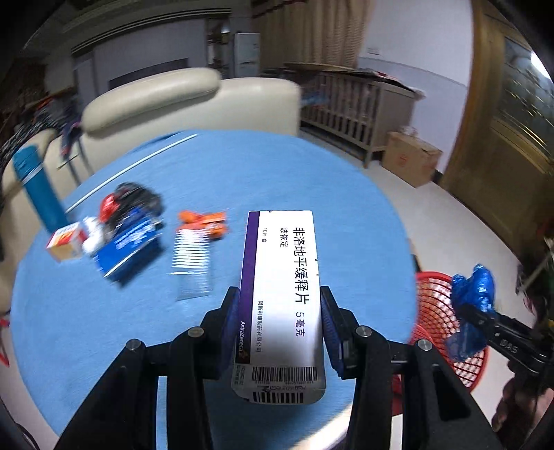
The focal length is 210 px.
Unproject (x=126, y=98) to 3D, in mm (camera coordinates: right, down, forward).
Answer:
(-484, -445, 450)

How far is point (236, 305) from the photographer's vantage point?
0.10 m

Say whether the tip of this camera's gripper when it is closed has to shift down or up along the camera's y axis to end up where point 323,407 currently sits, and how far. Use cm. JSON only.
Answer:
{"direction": "down", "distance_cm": 11.4}

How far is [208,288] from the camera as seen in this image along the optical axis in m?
0.23

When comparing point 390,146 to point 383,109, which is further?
point 390,146

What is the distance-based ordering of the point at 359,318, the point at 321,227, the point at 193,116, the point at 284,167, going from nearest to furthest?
1. the point at 359,318
2. the point at 321,227
3. the point at 284,167
4. the point at 193,116

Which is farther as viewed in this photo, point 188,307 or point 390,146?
point 390,146

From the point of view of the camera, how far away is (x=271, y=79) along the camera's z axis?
710 millimetres

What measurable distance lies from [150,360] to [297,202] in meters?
0.31

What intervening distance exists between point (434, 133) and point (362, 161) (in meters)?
0.87

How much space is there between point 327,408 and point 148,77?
3.038 ft

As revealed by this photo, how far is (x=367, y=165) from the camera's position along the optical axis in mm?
1774

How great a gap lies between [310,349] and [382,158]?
2.18 meters

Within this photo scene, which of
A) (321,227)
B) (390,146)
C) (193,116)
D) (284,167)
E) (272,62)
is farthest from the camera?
(272,62)

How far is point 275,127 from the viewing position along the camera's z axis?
81.4 cm

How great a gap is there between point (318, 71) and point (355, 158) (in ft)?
3.36

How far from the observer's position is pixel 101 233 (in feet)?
0.85

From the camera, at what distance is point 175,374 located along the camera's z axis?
51mm

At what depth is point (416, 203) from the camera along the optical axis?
1.43 meters

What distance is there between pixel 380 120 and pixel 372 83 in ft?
1.13

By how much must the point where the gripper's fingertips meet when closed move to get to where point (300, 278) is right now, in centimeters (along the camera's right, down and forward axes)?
(1.3, -1.3, -2.2)

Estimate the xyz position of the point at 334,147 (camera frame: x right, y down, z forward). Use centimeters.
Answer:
(62.6, -94.9, 208.5)

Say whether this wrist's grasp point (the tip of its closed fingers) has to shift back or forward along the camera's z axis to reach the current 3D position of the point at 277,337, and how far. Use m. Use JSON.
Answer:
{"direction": "back", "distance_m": 0.041}

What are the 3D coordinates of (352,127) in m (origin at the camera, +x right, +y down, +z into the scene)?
(0.718, -1.028, 1.731)

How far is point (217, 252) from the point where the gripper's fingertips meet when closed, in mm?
155

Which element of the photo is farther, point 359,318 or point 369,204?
point 369,204

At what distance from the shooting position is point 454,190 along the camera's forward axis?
1551mm
